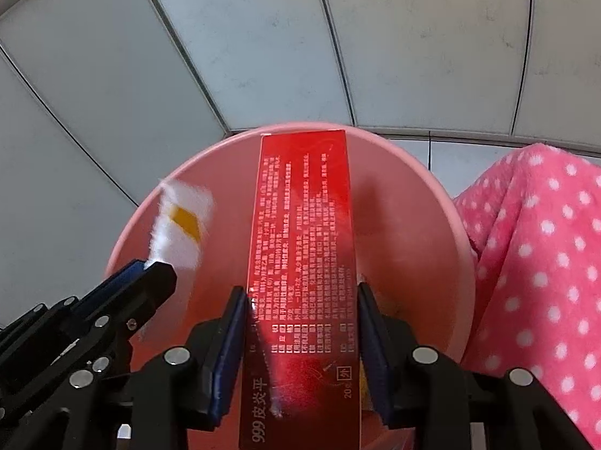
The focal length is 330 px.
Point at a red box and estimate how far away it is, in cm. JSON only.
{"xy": [300, 405], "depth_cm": 9.5}
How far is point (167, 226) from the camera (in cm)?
16.6
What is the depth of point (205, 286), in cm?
28.0
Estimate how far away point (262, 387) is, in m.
0.099
